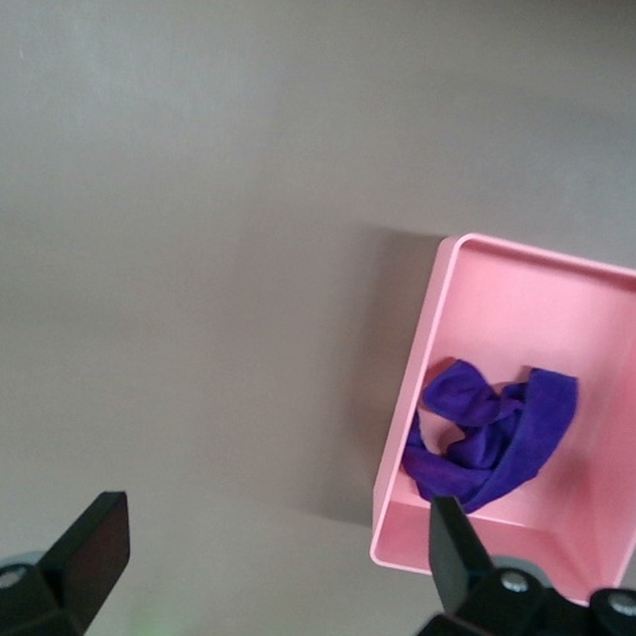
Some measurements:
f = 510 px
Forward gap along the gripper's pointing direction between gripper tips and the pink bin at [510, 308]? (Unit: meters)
0.367 m
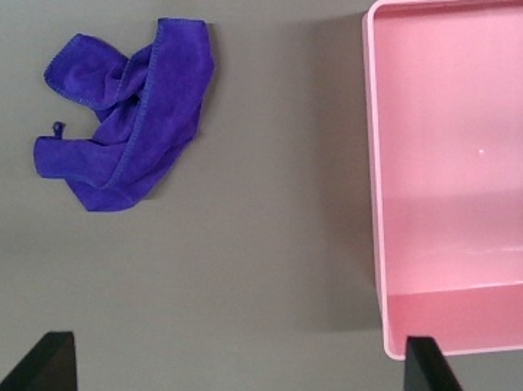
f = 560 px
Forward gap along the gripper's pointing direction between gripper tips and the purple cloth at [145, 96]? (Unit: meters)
0.359 m
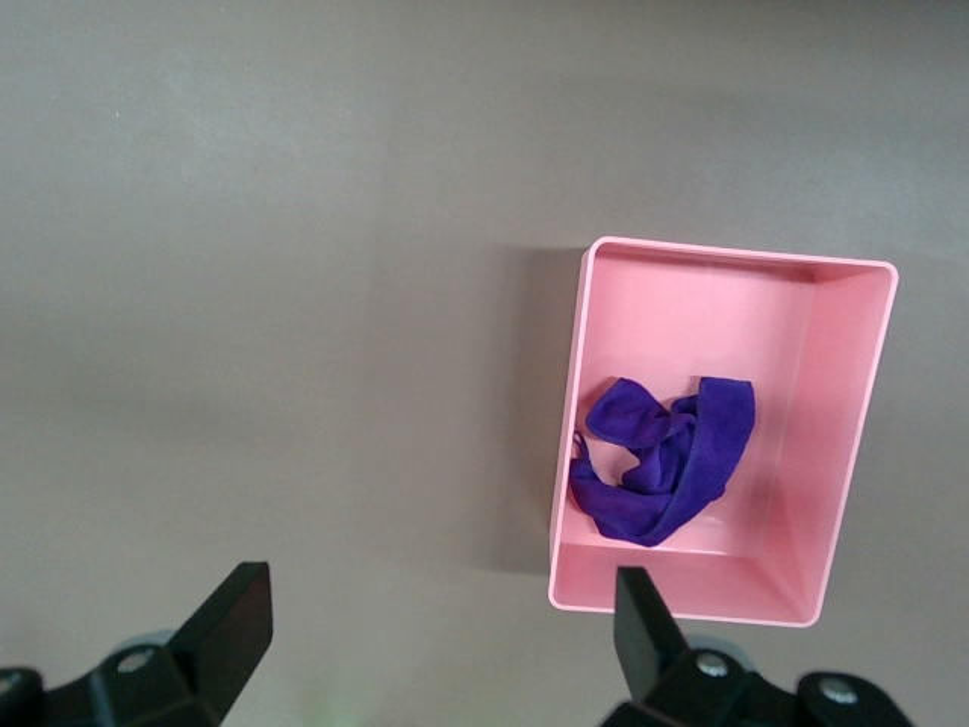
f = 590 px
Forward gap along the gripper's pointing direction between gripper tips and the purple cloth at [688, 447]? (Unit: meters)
0.370 m
